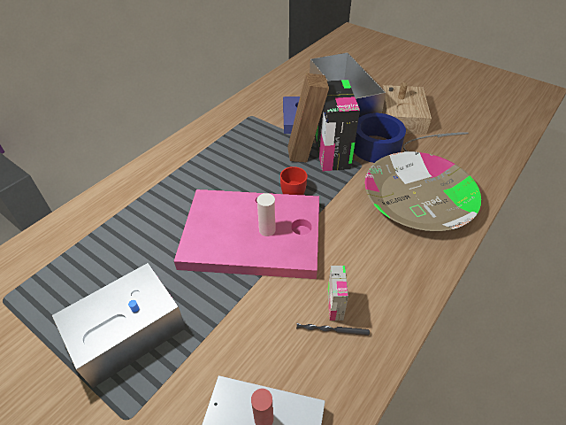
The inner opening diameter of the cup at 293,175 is 43 mm.
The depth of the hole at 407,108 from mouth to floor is 4 mm.
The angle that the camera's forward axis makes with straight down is 43°.
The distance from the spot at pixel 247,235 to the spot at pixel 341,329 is 204 mm.
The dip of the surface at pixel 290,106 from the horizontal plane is 1°.
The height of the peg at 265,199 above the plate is 69 mm.
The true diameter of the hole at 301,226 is 33 mm.
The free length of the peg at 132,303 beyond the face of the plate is 13 mm.
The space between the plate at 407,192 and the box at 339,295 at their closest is 149 mm.
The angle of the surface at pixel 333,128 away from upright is 0°.
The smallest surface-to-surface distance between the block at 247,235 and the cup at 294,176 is 7 mm.
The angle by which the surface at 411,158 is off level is 33°.
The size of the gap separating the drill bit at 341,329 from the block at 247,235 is 76 mm.
